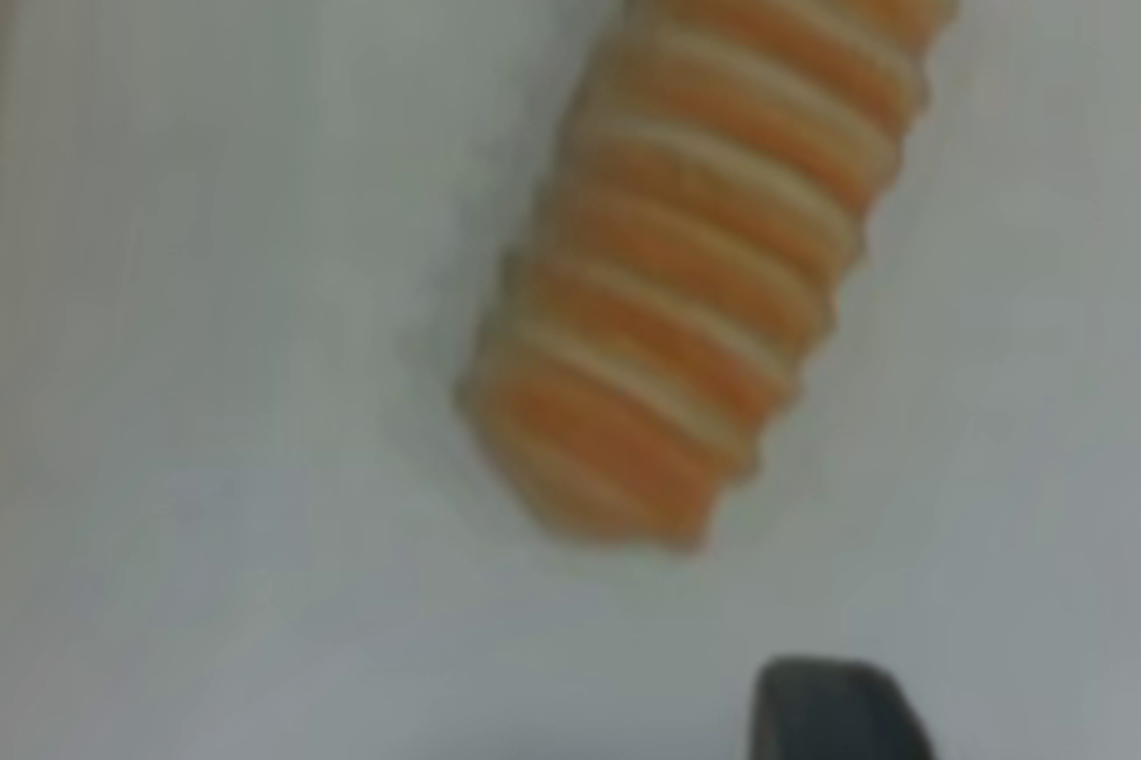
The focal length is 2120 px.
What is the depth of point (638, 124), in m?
0.40
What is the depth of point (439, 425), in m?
0.42
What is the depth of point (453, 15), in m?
0.44
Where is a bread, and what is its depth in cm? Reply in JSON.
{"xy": [747, 110], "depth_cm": 39.6}
